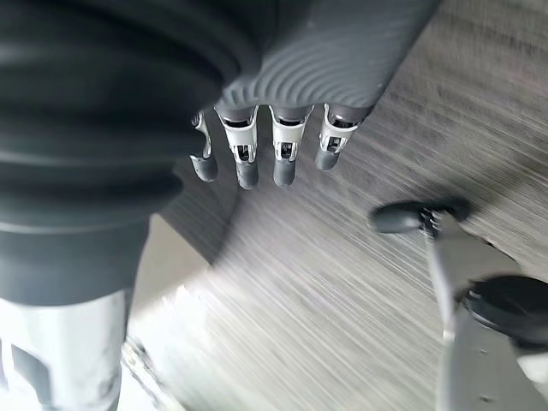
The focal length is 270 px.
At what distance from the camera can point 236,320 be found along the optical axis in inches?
45.86

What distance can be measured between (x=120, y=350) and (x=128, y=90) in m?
0.07

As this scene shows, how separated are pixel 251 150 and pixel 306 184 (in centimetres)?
57.5

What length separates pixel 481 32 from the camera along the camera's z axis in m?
0.44

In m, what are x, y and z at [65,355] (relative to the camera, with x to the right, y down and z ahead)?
(-0.046, 0.032, 0.065)

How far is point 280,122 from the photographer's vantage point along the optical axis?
144 millimetres

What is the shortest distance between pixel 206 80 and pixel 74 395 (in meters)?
0.09

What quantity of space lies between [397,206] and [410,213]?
0.03 m

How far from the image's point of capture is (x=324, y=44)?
2.97 inches

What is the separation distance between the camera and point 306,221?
2.520 ft

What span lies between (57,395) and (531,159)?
0.66 meters

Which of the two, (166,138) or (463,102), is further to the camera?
(463,102)

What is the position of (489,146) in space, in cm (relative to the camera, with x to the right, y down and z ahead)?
(41.2, -13.3, 48.1)

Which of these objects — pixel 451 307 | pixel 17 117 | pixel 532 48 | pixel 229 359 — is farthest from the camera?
pixel 229 359

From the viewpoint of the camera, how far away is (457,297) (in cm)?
29.8

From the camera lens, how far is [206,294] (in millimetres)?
1236

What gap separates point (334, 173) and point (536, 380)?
0.52 meters

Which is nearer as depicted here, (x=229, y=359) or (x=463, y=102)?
(x=463, y=102)

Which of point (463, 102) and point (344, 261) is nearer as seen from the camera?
point (463, 102)

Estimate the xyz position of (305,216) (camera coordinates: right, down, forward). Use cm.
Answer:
(13.0, -1.3, 76.4)

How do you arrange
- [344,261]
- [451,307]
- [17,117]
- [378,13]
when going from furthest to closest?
1. [344,261]
2. [451,307]
3. [378,13]
4. [17,117]

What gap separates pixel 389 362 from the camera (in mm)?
758

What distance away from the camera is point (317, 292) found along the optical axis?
0.83 m
